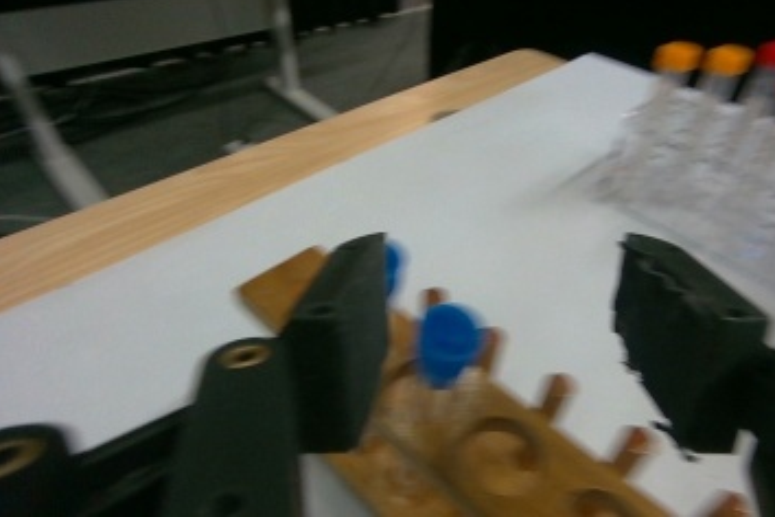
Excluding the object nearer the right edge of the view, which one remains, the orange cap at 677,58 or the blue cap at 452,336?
the blue cap

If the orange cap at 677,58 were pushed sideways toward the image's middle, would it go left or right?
left

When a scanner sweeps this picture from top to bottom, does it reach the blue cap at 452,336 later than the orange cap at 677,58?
yes

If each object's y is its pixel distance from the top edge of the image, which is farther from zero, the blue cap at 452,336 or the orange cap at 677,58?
the blue cap

